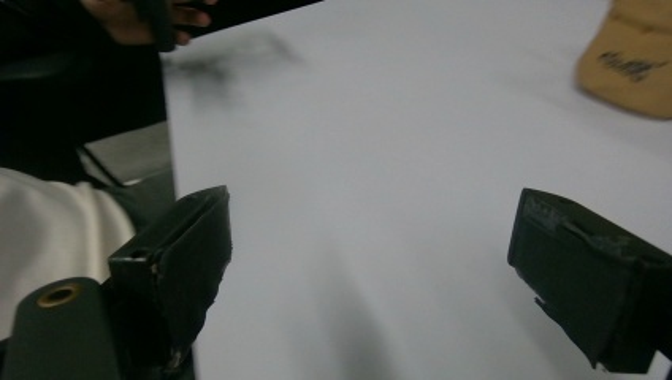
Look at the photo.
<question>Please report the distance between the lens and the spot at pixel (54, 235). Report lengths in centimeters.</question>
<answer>I'd estimate 22 centimeters.</answer>
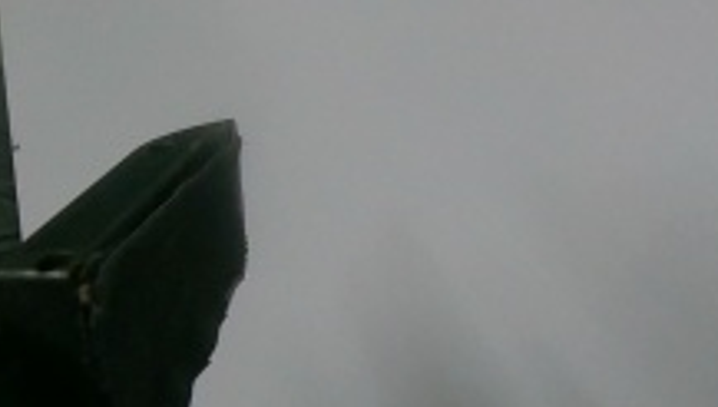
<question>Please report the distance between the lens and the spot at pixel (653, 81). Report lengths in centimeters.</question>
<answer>I'd estimate 20 centimeters.</answer>
